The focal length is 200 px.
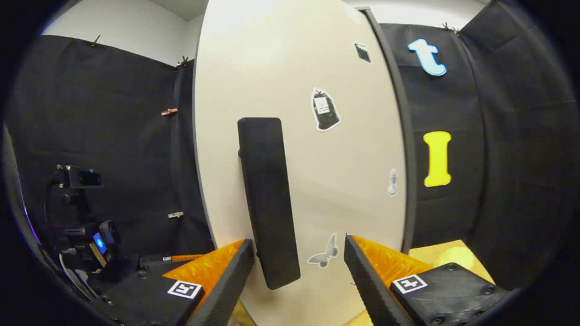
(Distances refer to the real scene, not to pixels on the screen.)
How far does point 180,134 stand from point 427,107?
1383 mm

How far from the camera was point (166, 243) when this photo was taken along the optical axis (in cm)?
93.7

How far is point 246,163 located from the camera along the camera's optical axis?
0.414 feet

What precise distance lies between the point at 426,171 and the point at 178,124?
1.413 meters

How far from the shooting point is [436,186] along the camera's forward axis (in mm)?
751

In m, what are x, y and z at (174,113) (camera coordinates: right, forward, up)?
(-0.748, 1.074, 0.352)

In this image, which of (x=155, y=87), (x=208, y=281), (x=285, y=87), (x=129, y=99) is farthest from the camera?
(x=155, y=87)

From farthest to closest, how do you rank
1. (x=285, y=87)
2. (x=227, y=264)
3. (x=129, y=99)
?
(x=129, y=99) > (x=285, y=87) > (x=227, y=264)

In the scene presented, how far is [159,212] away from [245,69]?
118.3cm

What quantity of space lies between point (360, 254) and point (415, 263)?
0.125ft

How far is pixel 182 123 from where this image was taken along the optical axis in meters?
1.062

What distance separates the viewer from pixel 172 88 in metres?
1.081

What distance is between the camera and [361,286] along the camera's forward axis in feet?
0.294

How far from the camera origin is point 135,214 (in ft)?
2.685

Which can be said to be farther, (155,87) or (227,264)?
(155,87)

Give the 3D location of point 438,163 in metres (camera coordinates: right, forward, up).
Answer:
(0.707, 0.740, -0.015)

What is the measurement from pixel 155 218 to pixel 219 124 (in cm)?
116.4

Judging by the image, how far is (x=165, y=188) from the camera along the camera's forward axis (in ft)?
3.332

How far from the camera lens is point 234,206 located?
128 millimetres

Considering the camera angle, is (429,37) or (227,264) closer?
(227,264)

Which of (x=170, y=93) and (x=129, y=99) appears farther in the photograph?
(x=170, y=93)

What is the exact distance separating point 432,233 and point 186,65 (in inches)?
74.69

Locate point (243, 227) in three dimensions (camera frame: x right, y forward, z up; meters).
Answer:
(-0.033, 0.132, -0.053)
